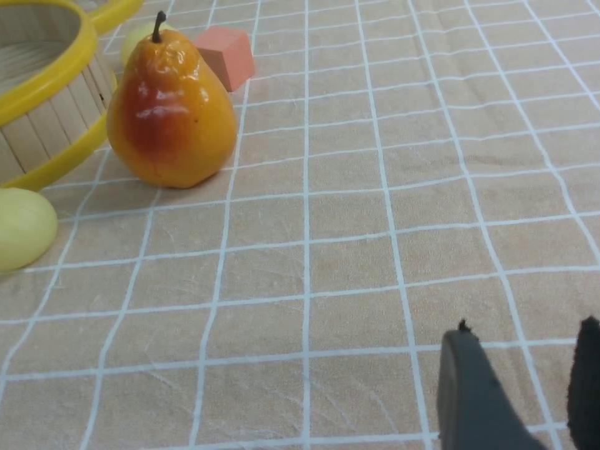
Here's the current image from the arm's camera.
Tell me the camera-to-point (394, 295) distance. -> Roughly 28.2 centimetres.
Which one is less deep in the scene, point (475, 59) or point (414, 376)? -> Point (414, 376).
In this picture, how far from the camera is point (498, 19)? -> Roughly 47.5 centimetres.
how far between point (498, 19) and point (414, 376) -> Roughly 34.8 centimetres.
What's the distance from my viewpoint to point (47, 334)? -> Roughly 29.5 centimetres.
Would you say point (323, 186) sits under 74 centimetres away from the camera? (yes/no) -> Yes.
